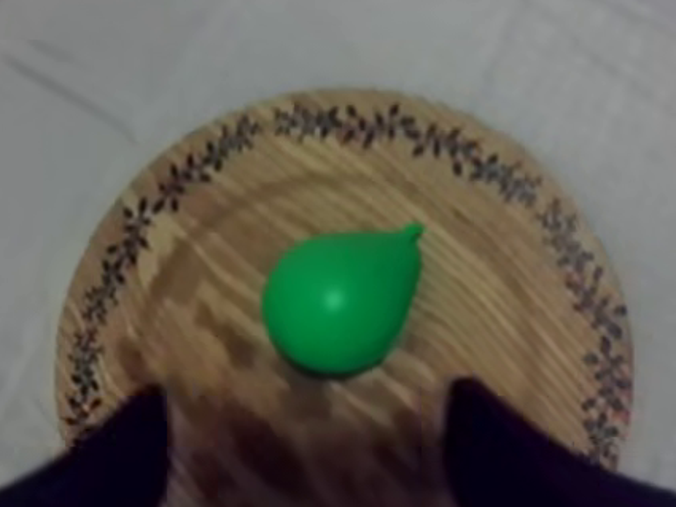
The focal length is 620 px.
Measured in 3D, the distance from the surface at (x=266, y=100) to the surface at (x=376, y=26) is 8.9 centimetres.
The surface at (x=376, y=26) is at a depth of 37.9 centimetres.
Measured from the camera, the surface at (x=147, y=65) is 40.5 centimetres away.
Straight-line distance, the surface at (x=91, y=196) to the surface at (x=388, y=189): 20.4 centimetres.
